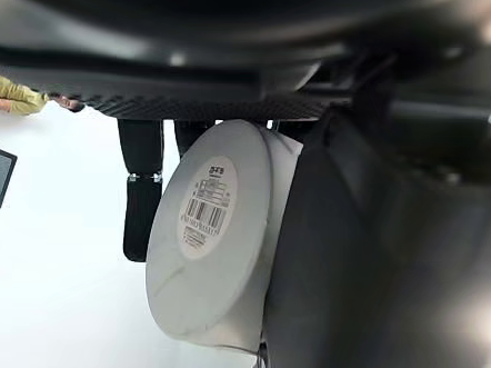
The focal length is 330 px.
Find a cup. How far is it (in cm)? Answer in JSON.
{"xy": [216, 227], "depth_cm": 8.1}
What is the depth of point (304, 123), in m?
0.105
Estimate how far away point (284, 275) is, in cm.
6.0
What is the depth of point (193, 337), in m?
0.075
